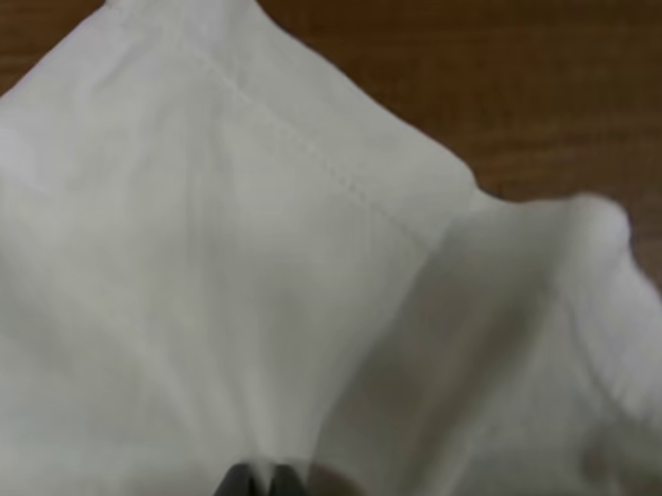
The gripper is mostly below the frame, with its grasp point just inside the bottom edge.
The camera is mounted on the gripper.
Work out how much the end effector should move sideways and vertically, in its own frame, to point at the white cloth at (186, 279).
left: 1.6 centimeters and up: 2.7 centimeters
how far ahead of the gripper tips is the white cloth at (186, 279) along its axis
3.1 centimeters
